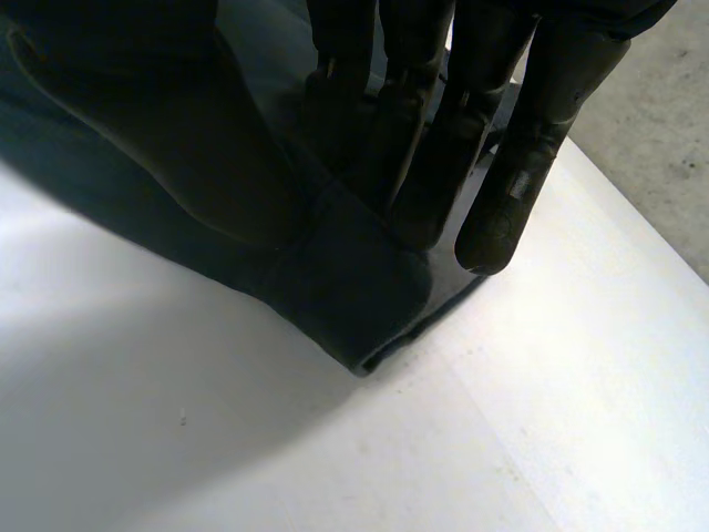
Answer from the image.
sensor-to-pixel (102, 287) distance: 11.3cm
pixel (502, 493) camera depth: 14.5cm
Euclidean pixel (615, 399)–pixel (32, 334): 25.6cm
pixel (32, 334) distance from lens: 9.9cm
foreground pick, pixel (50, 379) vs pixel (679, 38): pixel (50, 379)
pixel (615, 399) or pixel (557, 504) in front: pixel (557, 504)
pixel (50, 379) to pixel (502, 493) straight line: 13.7cm
